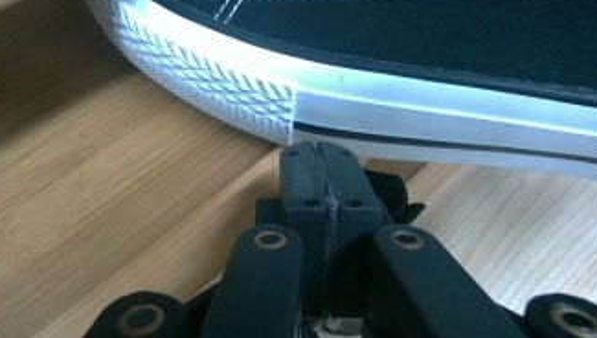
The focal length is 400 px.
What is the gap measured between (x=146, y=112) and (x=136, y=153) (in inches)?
0.68

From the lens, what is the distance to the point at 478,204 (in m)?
0.32

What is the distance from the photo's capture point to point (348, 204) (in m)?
0.08

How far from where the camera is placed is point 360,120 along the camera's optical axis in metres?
0.10

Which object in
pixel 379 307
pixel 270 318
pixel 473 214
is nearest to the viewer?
pixel 270 318

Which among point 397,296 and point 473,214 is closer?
point 397,296

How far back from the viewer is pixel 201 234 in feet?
0.37

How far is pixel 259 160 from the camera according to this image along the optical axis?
0.13 metres

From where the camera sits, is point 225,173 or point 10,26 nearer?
point 225,173

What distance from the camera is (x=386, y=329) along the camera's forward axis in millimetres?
72

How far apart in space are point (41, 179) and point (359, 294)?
0.11 meters

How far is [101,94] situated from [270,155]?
7.0cm

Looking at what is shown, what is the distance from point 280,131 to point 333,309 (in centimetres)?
5.7

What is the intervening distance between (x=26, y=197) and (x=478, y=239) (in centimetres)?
29.1

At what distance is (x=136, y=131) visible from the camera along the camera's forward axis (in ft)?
0.44

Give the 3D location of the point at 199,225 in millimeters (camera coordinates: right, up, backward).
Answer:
(-29, -16, -114)

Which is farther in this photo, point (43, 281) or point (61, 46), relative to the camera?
point (61, 46)

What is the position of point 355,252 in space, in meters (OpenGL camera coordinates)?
(0.011, -0.016, -0.079)

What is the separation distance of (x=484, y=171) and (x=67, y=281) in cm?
31.5

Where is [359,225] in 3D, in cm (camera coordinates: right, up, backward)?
(1.2, -1.1, -7.8)

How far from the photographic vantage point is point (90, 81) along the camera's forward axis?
0.484 ft

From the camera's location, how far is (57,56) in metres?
0.15

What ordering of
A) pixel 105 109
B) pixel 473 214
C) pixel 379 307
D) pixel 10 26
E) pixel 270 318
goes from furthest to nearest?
pixel 473 214 > pixel 10 26 > pixel 105 109 > pixel 379 307 > pixel 270 318
